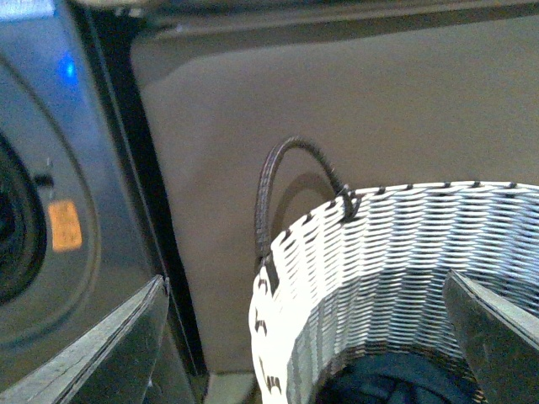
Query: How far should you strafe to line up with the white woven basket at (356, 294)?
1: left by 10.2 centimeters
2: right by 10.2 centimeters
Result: 2
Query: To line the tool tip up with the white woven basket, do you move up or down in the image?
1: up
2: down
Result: 2
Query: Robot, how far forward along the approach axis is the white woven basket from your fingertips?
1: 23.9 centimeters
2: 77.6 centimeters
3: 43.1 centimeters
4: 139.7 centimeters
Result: 1
